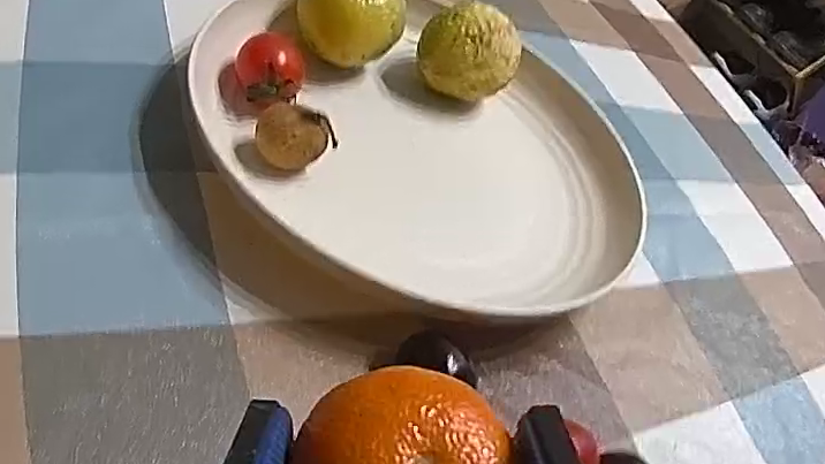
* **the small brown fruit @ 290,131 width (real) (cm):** 3.0
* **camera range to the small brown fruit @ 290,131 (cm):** 29.0
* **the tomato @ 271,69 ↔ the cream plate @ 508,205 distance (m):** 0.133
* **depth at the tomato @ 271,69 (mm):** 308
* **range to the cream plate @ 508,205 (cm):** 35.0
